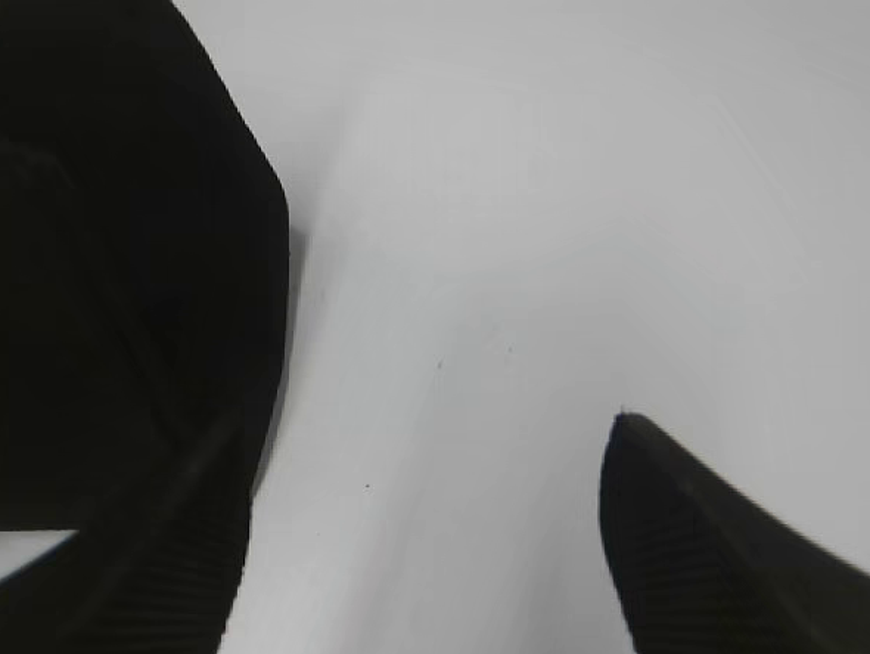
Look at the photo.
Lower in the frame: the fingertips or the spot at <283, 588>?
the spot at <283, 588>

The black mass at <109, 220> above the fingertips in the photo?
yes

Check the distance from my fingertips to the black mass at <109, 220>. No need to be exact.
12 cm

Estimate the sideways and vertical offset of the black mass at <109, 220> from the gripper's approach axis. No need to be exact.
left by 8 cm, then up by 2 cm

